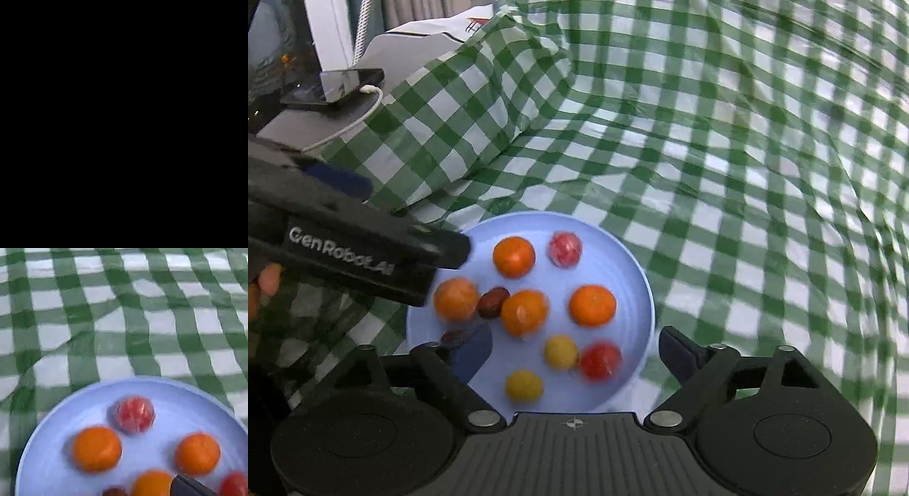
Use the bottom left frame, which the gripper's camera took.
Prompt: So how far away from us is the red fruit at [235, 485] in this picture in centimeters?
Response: 24.9

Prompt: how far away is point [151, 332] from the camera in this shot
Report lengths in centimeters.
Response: 37.8

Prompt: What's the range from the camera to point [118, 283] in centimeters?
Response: 42.1

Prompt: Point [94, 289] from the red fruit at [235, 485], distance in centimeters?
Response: 27.2

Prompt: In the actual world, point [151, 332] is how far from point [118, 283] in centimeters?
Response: 8.5

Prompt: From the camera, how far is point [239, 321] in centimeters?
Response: 41.4

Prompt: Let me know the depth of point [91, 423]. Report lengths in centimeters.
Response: 28.9

